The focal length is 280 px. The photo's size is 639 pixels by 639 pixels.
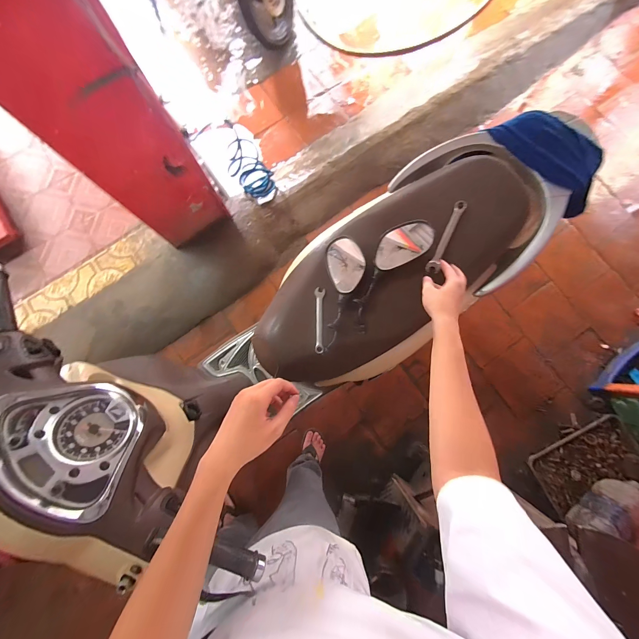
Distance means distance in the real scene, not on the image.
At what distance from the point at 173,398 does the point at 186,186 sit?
88.3 cm

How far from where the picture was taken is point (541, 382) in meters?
1.335

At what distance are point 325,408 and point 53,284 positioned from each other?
154.4cm

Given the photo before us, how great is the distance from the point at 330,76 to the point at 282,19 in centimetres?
42.8

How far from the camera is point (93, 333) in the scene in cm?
135.3

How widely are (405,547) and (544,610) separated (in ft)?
2.551

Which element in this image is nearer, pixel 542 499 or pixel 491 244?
pixel 491 244

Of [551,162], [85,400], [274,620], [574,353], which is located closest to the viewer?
[274,620]

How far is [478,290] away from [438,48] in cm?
203.8

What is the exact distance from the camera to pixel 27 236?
146.3cm

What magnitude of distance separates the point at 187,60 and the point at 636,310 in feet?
9.093

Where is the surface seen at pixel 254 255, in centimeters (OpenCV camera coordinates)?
(-34.1, -33.9, 148.1)

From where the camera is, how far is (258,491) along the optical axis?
50.11 inches

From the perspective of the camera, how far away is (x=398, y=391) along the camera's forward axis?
1362 millimetres

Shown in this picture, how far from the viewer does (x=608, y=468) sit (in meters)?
1.219

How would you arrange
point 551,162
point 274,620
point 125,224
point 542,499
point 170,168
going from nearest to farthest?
point 274,620 < point 551,162 < point 170,168 < point 542,499 < point 125,224

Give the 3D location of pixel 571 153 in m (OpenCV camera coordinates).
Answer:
(0.536, -0.352, 0.596)

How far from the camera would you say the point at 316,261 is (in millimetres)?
691

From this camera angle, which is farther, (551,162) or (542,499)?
(542,499)

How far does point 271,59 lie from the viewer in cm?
166.3

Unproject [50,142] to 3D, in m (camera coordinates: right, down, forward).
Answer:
(-0.747, -0.492, 0.778)

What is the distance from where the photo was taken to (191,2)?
1794 mm

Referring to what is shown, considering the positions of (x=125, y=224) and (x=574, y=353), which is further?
(x=125, y=224)
